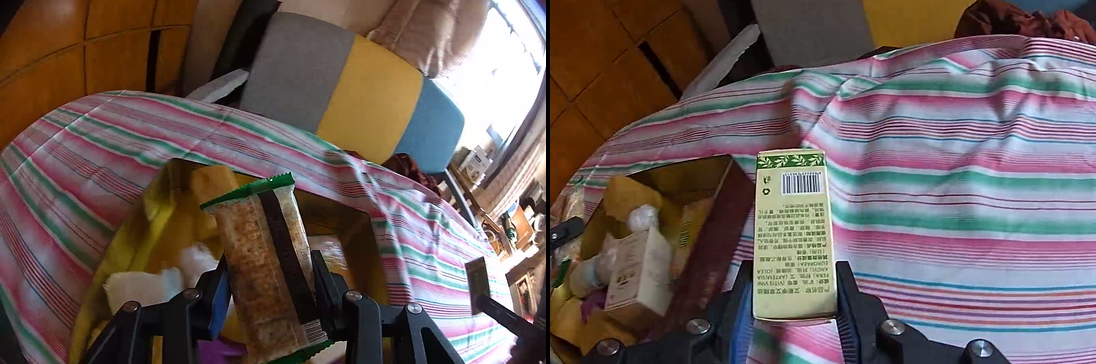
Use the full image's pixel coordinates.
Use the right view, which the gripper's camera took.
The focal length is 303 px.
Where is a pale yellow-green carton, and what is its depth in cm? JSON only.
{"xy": [794, 233], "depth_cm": 11.0}
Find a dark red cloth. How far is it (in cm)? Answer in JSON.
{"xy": [1022, 22], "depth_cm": 36.4}
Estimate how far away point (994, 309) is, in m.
0.160
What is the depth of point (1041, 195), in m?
0.191
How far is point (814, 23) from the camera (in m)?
0.842
